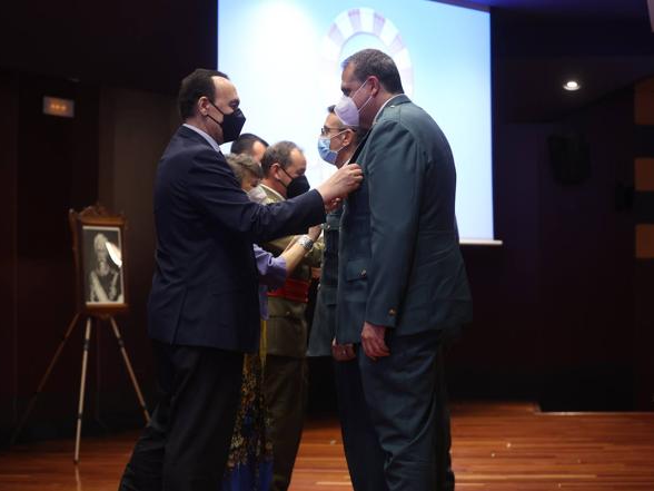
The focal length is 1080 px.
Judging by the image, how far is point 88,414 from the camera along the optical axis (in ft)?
19.8

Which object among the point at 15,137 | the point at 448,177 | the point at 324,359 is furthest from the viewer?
the point at 324,359

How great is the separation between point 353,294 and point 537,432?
3.45 meters

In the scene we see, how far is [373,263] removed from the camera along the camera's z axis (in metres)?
2.66

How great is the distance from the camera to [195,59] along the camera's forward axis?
6.18 meters

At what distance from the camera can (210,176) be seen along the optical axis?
2.82m

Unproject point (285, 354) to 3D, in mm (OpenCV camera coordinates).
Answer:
(-142, 372, 3688)

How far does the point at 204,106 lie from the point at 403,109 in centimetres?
58

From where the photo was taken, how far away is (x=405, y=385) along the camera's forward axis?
2669mm

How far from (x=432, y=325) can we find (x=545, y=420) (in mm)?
3946

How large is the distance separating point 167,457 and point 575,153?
570 cm

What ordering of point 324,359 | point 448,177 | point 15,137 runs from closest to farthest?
point 448,177, point 15,137, point 324,359

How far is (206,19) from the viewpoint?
6.15m

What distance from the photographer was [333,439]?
229 inches

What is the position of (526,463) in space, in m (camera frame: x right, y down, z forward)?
(0.91, 0.99, 4.90)

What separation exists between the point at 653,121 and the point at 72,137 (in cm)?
427

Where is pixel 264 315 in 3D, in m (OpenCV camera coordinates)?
(-0.19, 0.22, 3.33)

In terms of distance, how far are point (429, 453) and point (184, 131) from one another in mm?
1096

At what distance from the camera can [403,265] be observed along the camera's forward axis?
264 cm

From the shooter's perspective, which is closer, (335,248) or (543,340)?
(335,248)

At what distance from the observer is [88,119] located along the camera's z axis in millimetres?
6106

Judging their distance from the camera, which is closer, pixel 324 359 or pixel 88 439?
pixel 88 439

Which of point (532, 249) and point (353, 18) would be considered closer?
point (353, 18)
